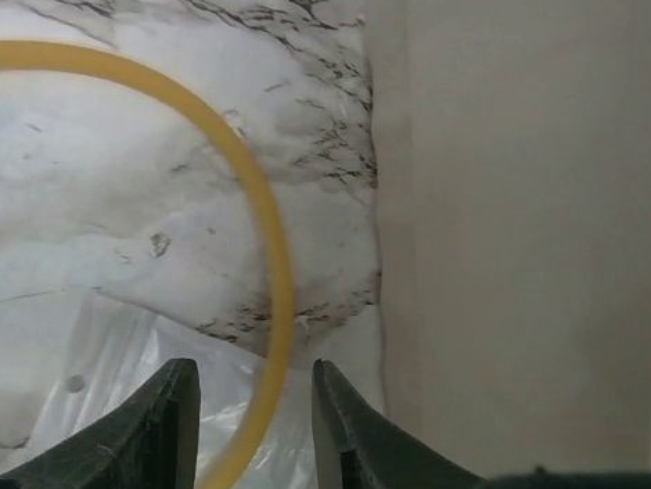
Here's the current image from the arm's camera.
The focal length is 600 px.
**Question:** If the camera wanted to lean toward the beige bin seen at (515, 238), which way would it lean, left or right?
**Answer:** right

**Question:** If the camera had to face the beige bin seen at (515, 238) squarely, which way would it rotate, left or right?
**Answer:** right

